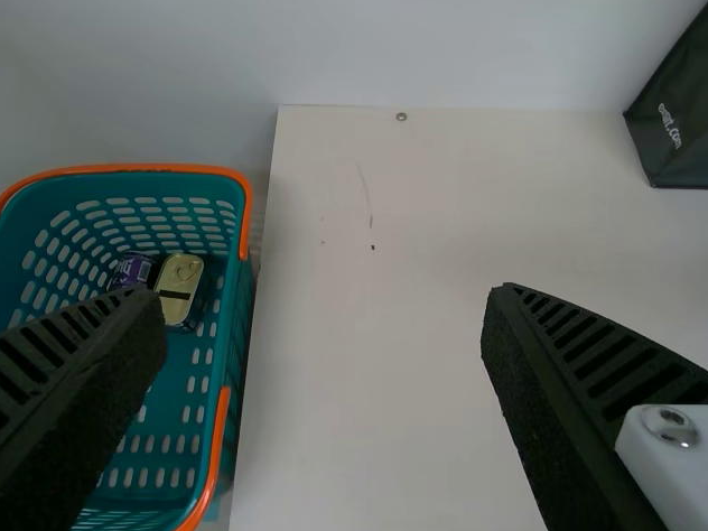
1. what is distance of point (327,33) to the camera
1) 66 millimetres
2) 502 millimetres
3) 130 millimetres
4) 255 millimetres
2
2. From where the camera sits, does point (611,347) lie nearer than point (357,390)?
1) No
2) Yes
2
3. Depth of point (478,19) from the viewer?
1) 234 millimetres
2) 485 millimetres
2
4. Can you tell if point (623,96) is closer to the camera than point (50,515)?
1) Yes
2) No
2
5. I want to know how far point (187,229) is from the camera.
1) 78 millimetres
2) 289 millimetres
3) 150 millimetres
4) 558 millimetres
4
